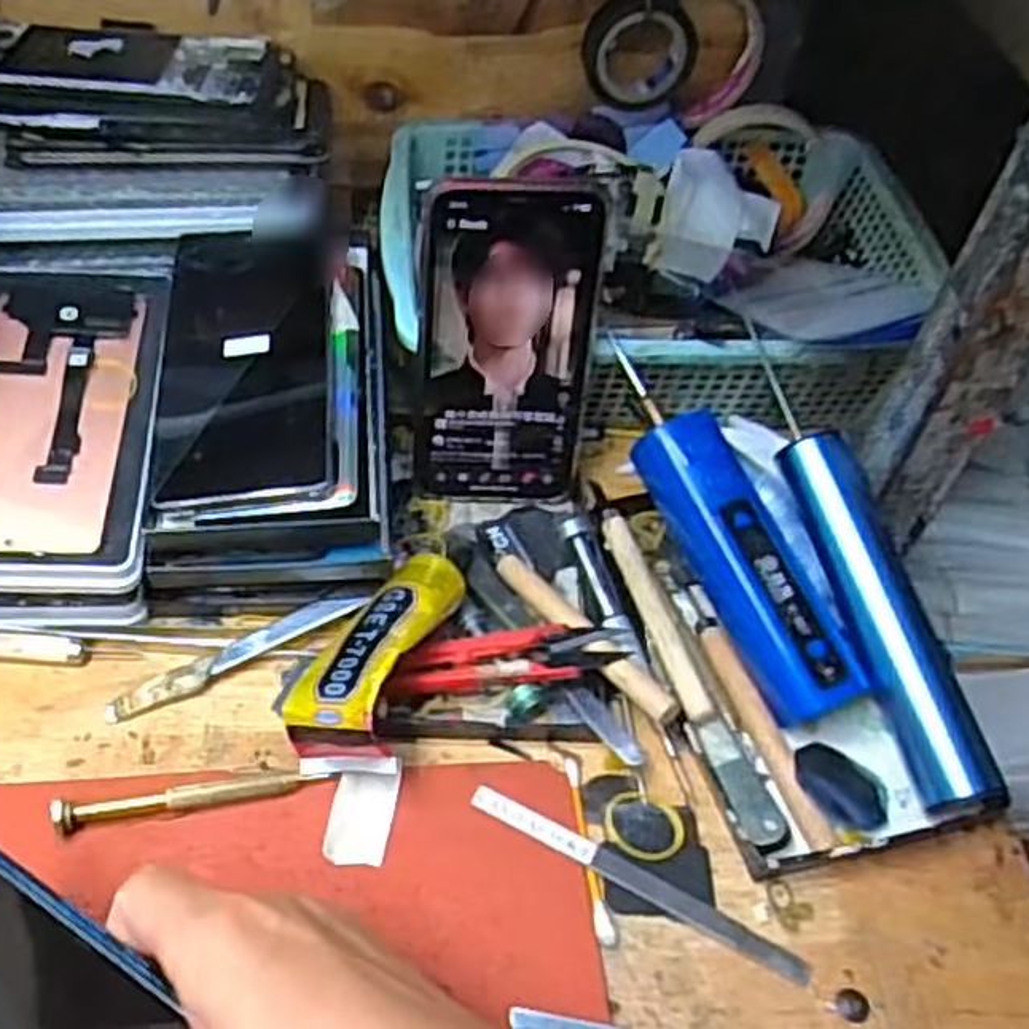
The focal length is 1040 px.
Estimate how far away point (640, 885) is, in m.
0.39
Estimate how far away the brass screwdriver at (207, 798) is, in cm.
40.3
